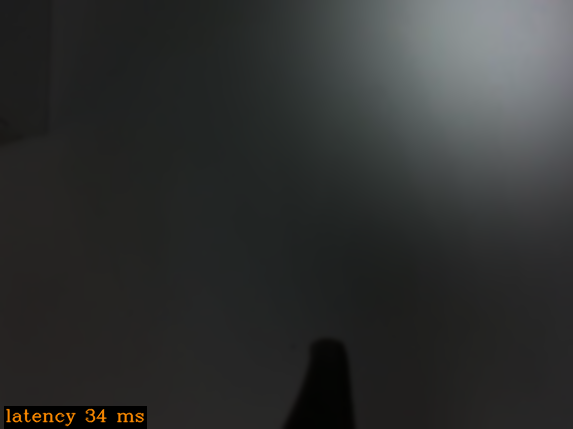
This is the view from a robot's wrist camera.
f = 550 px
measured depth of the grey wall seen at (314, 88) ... 17 inches
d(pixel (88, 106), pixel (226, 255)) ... 7 inches
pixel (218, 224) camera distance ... 16 inches
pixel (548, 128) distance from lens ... 15 inches
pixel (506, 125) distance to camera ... 16 inches
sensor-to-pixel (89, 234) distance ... 16 inches
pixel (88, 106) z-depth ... 17 inches
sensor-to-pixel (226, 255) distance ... 15 inches
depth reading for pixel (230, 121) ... 16 inches
